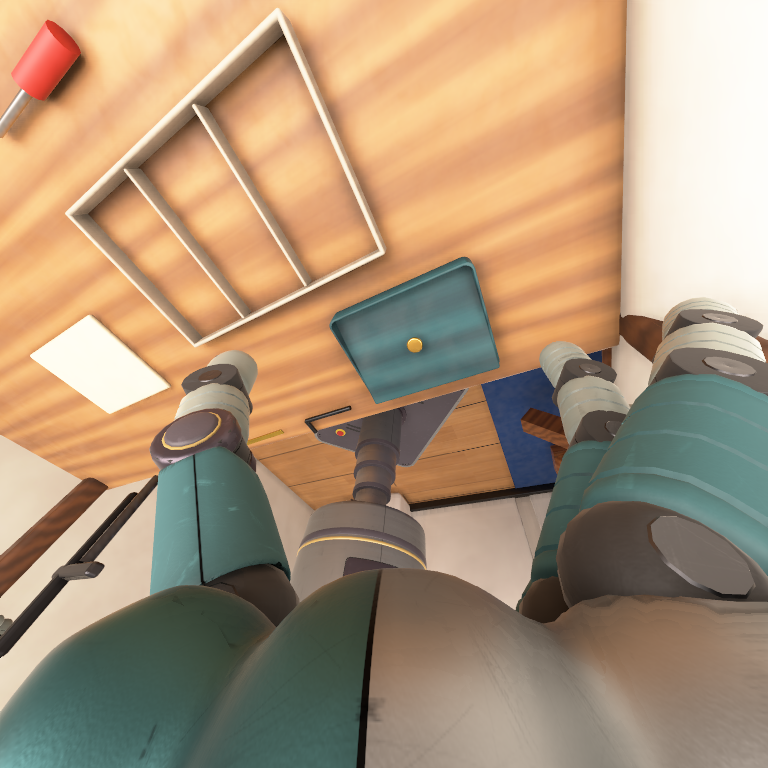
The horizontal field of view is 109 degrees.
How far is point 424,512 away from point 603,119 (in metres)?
2.209

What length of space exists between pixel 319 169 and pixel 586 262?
0.954ft

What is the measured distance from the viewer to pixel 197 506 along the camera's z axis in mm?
91

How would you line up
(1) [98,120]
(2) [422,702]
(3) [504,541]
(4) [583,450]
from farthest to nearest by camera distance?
1. (3) [504,541]
2. (1) [98,120]
3. (4) [583,450]
4. (2) [422,702]

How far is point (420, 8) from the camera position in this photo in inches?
7.94

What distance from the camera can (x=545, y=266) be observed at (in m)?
0.298

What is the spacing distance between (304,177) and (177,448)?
279 millimetres

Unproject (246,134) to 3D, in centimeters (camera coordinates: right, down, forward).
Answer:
(-12.8, -23.3, 25.5)

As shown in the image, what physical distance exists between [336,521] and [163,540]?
66.2cm

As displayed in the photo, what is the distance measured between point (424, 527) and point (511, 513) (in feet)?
1.995

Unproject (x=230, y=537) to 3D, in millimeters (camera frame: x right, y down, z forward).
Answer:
(-47, 47, 84)

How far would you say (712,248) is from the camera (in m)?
0.218

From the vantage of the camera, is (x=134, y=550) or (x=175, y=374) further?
(x=134, y=550)

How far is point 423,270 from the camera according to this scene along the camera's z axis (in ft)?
1.026

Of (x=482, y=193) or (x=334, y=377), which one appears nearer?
(x=482, y=193)

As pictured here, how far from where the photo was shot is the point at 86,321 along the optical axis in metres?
0.391

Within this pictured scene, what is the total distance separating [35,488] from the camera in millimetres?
1043

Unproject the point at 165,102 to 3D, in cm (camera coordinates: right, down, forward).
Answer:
(-19.7, -25.4, 24.7)

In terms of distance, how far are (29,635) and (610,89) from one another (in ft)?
6.293

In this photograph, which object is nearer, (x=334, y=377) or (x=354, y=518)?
(x=334, y=377)

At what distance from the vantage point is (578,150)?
0.786 ft

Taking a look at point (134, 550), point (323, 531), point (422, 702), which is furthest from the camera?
point (134, 550)

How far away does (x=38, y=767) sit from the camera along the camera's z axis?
1.30 inches
